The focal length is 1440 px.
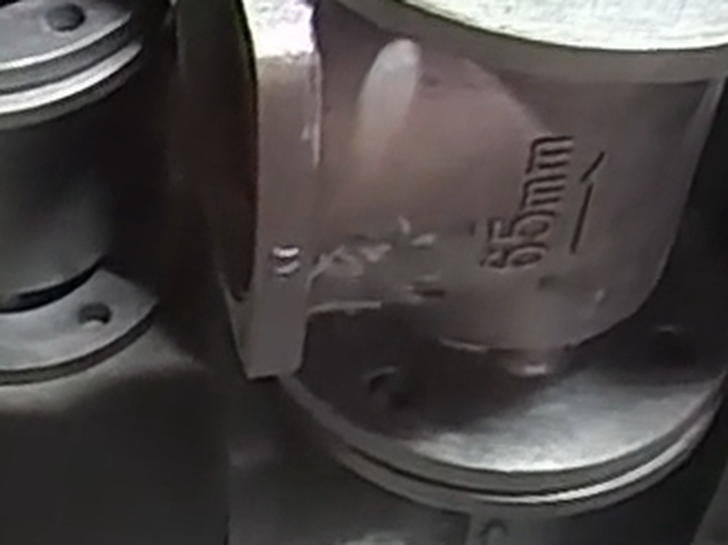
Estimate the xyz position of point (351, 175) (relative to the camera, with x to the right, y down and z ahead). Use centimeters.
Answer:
(-0.3, -2.7, 40.3)

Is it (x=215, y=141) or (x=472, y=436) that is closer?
(x=472, y=436)

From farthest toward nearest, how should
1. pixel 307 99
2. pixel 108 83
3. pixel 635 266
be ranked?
pixel 108 83
pixel 635 266
pixel 307 99

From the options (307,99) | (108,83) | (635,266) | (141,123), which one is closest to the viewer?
(307,99)

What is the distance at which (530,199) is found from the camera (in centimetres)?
41.5

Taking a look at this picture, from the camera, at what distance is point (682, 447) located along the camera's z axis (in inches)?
19.90

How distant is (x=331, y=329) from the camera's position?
0.496 metres

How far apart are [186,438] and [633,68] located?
1.425 feet

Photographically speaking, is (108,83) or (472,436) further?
(108,83)

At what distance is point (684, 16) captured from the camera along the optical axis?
34.6 cm

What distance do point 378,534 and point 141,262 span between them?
24.7cm

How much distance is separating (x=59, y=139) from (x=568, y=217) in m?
0.340

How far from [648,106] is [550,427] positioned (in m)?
0.132

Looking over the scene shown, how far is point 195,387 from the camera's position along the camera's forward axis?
736 mm

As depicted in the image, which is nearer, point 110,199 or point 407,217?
point 407,217

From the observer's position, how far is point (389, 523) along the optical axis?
0.547 m

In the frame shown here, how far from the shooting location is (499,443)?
1.574ft

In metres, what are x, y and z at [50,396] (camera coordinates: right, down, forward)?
(-0.159, 0.063, 0.729)

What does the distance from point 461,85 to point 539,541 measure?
26.1 centimetres

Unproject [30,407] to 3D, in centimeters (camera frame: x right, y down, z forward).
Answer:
(-16.9, 6.8, 72.5)

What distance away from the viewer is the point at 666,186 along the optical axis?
0.434 m

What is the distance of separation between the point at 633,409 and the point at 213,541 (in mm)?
292

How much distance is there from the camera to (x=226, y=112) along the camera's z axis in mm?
664
